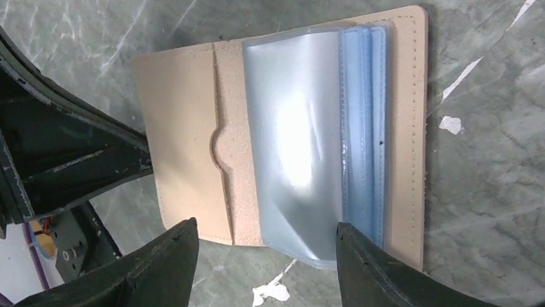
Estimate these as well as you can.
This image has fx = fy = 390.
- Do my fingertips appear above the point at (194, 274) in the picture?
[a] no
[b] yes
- [b] yes
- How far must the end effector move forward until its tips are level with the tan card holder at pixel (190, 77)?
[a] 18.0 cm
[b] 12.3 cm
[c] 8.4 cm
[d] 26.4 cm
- [c] 8.4 cm
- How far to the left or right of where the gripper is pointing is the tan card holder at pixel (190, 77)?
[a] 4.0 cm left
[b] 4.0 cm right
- [a] 4.0 cm left
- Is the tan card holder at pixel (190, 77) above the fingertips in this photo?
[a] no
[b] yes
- [b] yes
